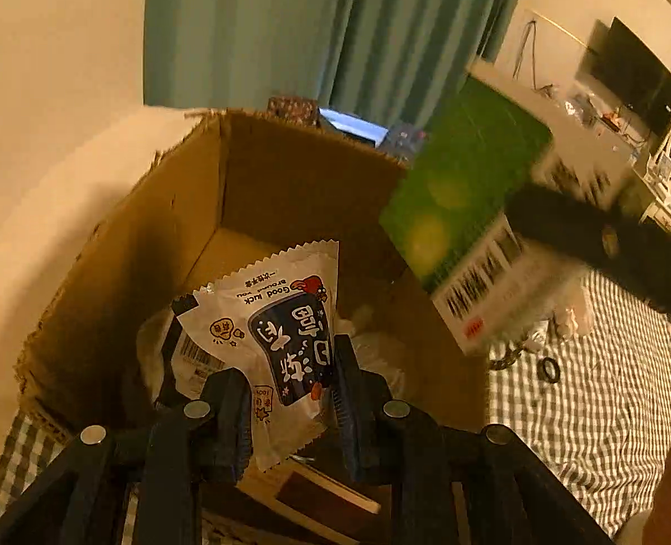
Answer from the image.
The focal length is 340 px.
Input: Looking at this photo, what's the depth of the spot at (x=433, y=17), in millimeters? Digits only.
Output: 1407
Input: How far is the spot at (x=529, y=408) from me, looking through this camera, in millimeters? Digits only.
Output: 314
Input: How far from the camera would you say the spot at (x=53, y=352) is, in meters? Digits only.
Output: 0.116
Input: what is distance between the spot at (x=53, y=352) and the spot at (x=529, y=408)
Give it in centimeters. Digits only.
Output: 41.4
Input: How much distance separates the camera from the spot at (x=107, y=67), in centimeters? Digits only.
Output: 31.6
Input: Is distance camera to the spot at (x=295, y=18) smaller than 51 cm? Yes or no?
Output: No
